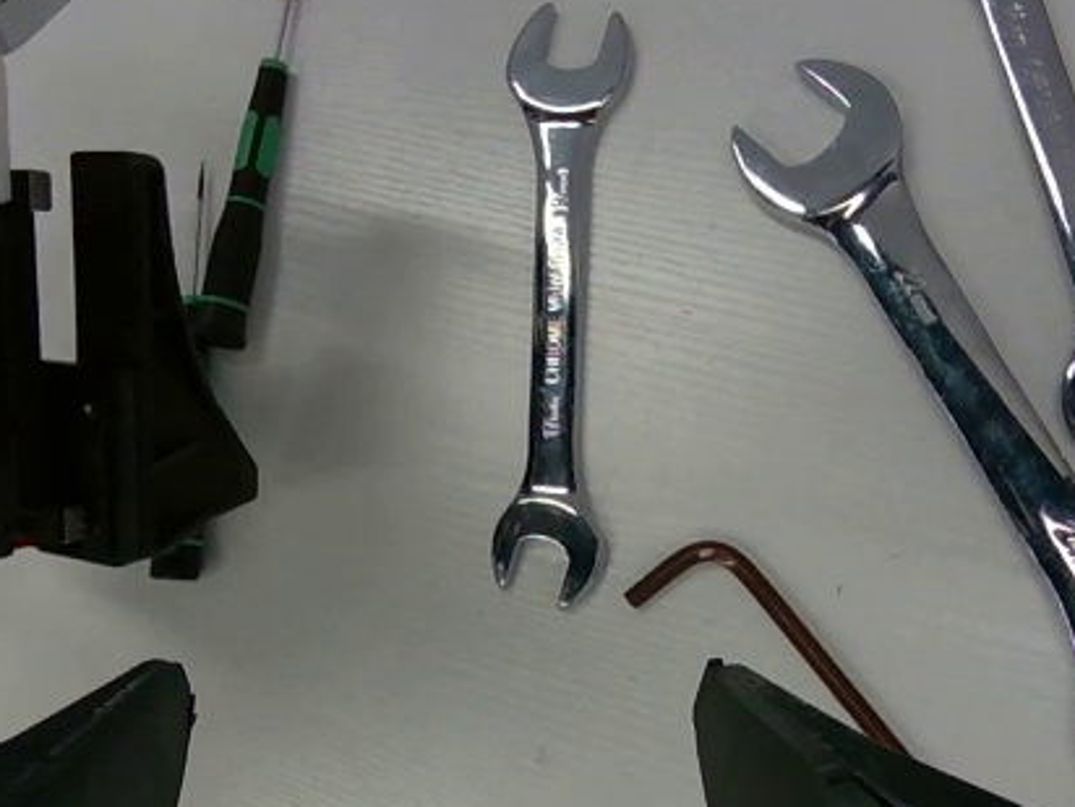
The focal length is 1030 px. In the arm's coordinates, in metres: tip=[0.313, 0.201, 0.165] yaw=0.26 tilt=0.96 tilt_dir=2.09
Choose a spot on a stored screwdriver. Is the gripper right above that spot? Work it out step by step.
Stored screwdriver: at (233, 257)
Where the gripper would land: (638, 640)
Offset right in the image ≈ -0.129 m
Offset up in the image ≈ 0.125 m
Image right, in the arm's axes = (cos(yaw), sin(yaw)) = (cos(0.26), sin(0.26)) = (0.966, 0.257)
Image up, in the arm's axes = (-sin(yaw), cos(yaw)) = (-0.257, 0.966)
Move = offset right × image right + offset up × image up = -0.129 × (0.966, 0.257) + 0.125 × (-0.257, 0.966) = (-0.157, 0.088) m
Goal = tip + move = (0.313, 0.201) + (-0.157, 0.088) = (0.156, 0.289) m
Length of the move = √((-0.157)² + 0.088²) = 0.180 m
Lined up (within 0.02 m)? 0.180 ≥ 0.02, so no
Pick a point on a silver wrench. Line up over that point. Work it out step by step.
Silver wrench: at (564, 103)
Where the gripper would land: (638, 640)
Offset right in the image ≈ -0.018 m
Offset up in the image ≈ 0.161 m
Image right, in the arm's axes = (cos(yaw), sin(yaw)) = (cos(0.26), sin(0.26)) = (0.966, 0.257)
Image up, in the arm's axes = (-sin(yaw), cos(yaw)) = (-0.257, 0.966)
Move = offset right × image right + offset up × image up = -0.018 × (0.966, 0.257) + 0.161 × (-0.257, 0.966) = (-0.059, 0.151) m
Goal = tip + move = (0.313, 0.201) + (-0.059, 0.151) = (0.254, 0.352) m
Length of the move = √((-0.059)² + 0.151²) = 0.162 m
Lined up before moving (within 0.02 m)? 0.162 ≥ 0.02, so no
